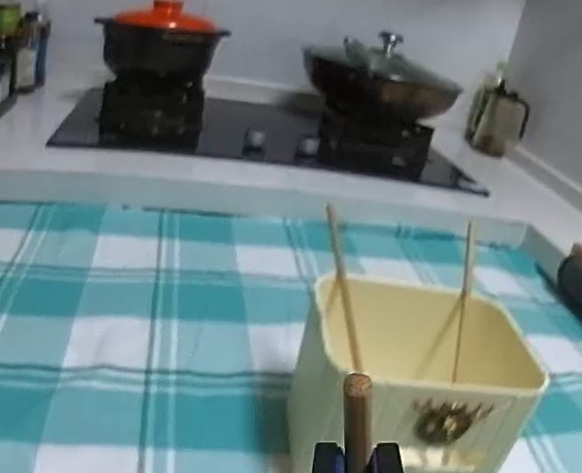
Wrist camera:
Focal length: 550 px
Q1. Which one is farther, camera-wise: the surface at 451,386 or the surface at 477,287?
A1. The surface at 477,287.

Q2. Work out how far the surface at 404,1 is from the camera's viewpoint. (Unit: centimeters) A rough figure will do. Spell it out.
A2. One hundred twenty-four centimetres.

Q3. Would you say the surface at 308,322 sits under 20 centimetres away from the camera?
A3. No.

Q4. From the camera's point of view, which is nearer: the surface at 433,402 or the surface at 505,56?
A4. The surface at 433,402.

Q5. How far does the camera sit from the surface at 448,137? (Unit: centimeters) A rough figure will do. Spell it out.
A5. One hundred thirty-six centimetres.

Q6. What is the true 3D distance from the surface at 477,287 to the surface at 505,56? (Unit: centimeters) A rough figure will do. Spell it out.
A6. Eighty-eight centimetres.

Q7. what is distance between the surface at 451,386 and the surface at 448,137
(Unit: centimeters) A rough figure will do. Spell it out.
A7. One hundred fourteen centimetres.

